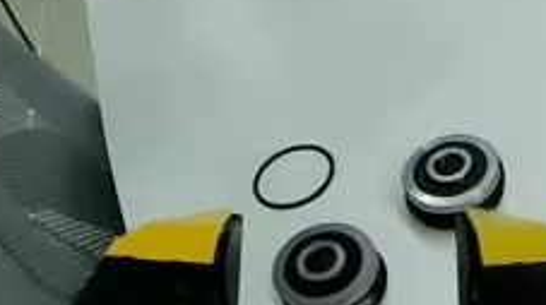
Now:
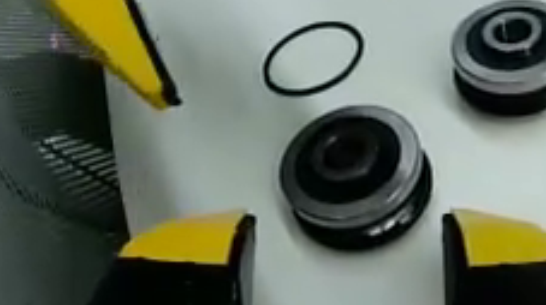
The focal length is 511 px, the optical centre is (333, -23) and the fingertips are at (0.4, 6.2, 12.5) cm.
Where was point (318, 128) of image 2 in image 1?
[299, 242]
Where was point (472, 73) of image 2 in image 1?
[418, 199]
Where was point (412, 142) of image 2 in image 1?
[371, 252]
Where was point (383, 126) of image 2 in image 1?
[349, 239]
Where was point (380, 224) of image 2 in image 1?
out of view
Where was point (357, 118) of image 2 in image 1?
[329, 234]
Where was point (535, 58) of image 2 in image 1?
[467, 185]
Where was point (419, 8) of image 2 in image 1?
[382, 129]
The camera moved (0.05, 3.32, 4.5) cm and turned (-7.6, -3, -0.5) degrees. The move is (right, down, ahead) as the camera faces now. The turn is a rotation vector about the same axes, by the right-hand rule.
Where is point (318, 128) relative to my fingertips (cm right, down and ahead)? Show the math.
In image 1: (299, 242)
Lens distortion: too large to triangulate
Estimated depth ≈ 14.9 cm
Right of the camera = (x − centre x) × depth / focal length = (318 − 333) × 14.9 / 511 = -0.4 cm
Down from the camera = (y − centre y) × depth / focal length = (128 − (-23)) × 14.9 / 511 = 4.4 cm
Offset = (right, down, depth) − fingertips = (-0.4, 4.4, 14.9) − (0.4, 6.2, 12.5) = (-0.8, -1.8, 2.4) cm
Between the fingers? no
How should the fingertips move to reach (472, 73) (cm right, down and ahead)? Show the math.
In image 1: (418, 199)
Lens distortion: too large to triangulate
Estimated depth ≈ 15.0 cm
Right of the camera = (x − centre x) × depth / focal length = (472 − 333) × 15.0 / 511 = 4.1 cm
Down from the camera = (y − centre y) × depth / focal length = (73 − (-23)) × 15.0 / 511 = 2.8 cm
Offset = (right, down, depth) − fingertips = (4.1, 2.8, 15.0) − (0.4, 6.2, 12.5) = (3.7, -3.4, 2.5) cm
Between the fingers? no
